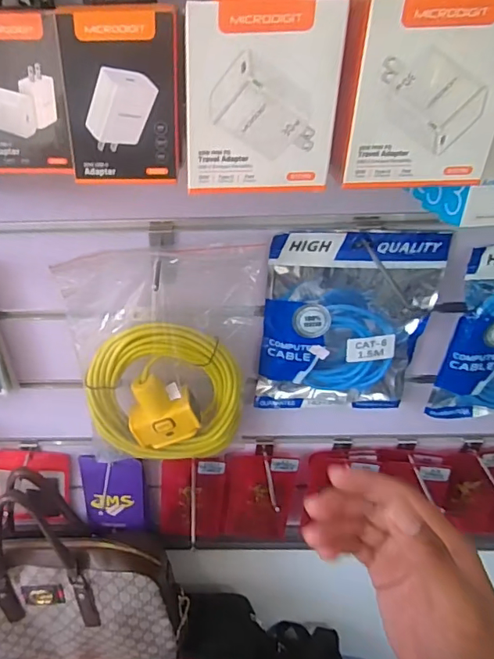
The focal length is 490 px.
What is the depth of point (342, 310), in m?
0.52
